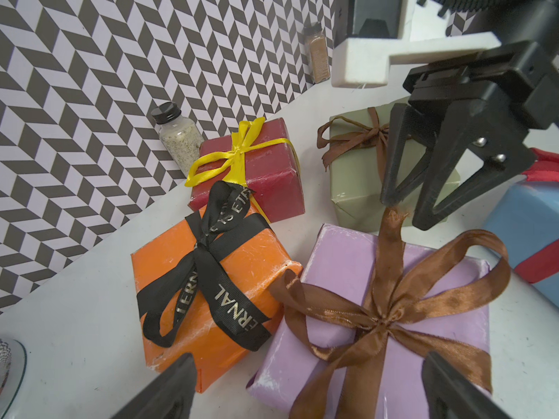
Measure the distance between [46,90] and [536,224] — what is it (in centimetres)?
57.0

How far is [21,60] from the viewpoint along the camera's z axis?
0.312 m

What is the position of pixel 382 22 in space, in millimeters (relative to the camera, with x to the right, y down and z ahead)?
(59, -100, 135)

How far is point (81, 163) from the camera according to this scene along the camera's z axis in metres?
0.382

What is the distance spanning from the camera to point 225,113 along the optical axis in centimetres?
50.8

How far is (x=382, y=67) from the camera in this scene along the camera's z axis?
0.465 ft

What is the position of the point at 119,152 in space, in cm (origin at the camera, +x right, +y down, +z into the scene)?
(-26.9, -9.0, 40.9)

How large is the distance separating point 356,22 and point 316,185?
23.5 centimetres

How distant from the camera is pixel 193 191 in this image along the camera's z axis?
29.6 cm

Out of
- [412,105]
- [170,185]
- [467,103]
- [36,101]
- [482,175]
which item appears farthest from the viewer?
[170,185]

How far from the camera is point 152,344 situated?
181 millimetres

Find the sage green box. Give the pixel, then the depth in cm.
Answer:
(351, 189), 25.2 cm

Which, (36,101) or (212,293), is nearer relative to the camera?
(212,293)

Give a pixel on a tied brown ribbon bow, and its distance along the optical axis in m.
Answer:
(386, 318), 0.153 m

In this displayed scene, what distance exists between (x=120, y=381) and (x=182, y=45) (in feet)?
1.529

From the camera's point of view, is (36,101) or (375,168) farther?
(36,101)

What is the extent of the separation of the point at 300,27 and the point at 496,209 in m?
0.548

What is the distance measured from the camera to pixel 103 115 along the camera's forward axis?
0.380 meters

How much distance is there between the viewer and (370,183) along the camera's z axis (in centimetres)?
24.8
